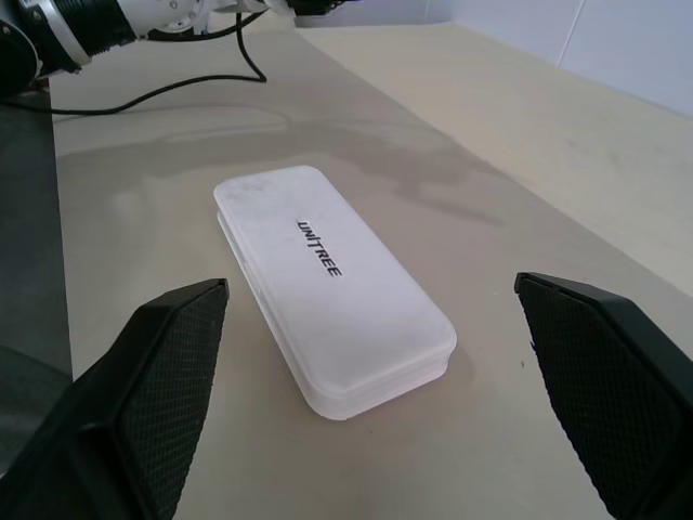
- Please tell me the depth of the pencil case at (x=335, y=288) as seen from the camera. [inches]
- 9.5 in from the camera.
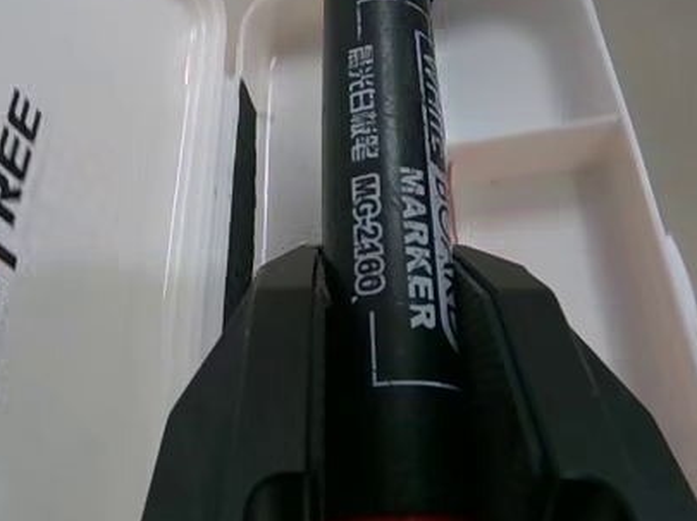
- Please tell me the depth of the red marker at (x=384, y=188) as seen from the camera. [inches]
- 3.7 in from the camera.
